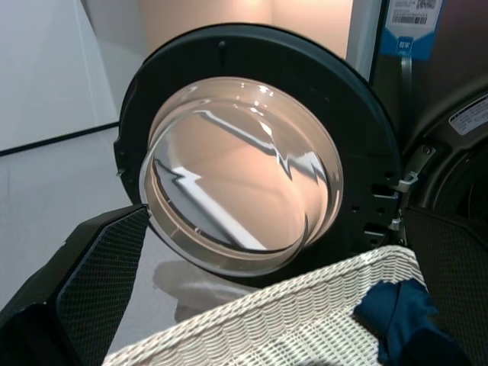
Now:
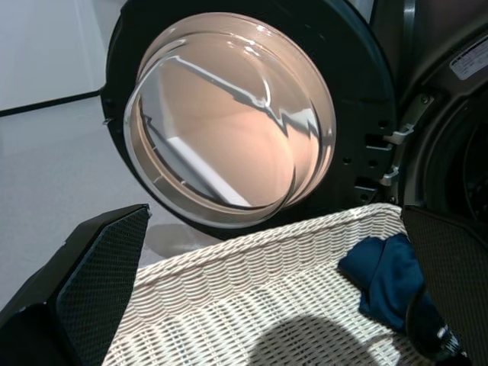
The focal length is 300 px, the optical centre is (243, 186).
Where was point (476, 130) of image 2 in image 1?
[478, 179]
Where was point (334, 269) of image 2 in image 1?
[349, 316]
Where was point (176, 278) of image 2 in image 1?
[197, 338]
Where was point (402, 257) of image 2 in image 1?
[417, 304]
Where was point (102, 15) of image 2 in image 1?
[107, 56]
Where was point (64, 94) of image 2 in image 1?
[70, 130]
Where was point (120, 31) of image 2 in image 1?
[133, 92]
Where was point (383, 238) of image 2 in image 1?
[395, 280]
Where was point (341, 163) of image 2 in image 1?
[350, 211]
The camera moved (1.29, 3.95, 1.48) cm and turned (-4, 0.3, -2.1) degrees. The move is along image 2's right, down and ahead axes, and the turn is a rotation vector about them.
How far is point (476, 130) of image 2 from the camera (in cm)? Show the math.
In image 1: (478, 179)
Lens distortion: small
With the camera's turn undone = (478, 179) rotated by (4, -0.3, 2.1) degrees = (477, 167)
Disparity in y = 167 - 130 = 37 px
Pixels from centre = 167 - 186 = -19 px
Depth = (focal length * move down - pixels from centre * move ahead) / disparity = (300 * 3.95 - (-19) * 1.48) / 37 = (1185 - (-28.12)) / 37 = 1213.12 / 37 = 32.8 cm
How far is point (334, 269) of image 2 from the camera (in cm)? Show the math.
In image 1: (349, 316)
Lens distortion: small
With the camera's turn undone = (349, 316) rotated by (4, -0.3, 2.1) degrees = (340, 295)
Disparity in y = 295 - 269 = 26 px
Pixels from centre = 295 - 186 = 109 px
Depth = (focal length * move down - pixels from centre * move ahead) / disparity = (300 * 3.95 - 109 * 1.48) / 26 = (1185 - 161.32) / 26 = 1023.68 / 26 = 39.4 cm
